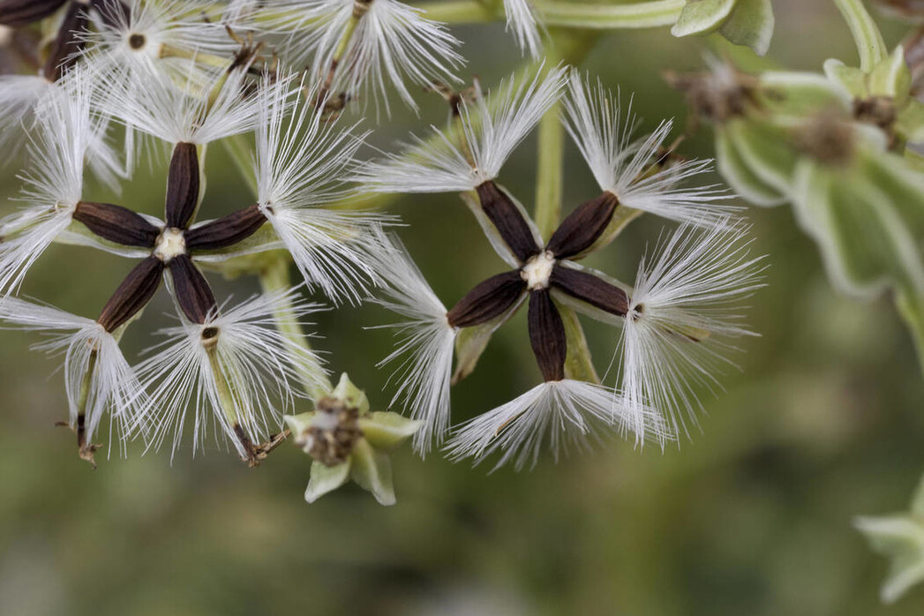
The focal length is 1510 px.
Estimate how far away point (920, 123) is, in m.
0.068
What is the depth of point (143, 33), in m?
0.078
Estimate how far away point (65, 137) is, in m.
0.078
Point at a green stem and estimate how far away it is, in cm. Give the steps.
Location: (567, 12)
Edges: (415, 6), (679, 12)
Size in the image = √((679 - 415)² + (12 - 6)²) = 264 px
True size ≈ 1.4 cm
Depth = focal length · true size / size in the image = 1510 · 1.4 / 264 = 8.0 cm
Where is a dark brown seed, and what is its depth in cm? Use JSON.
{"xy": [547, 335], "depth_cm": 7.5}
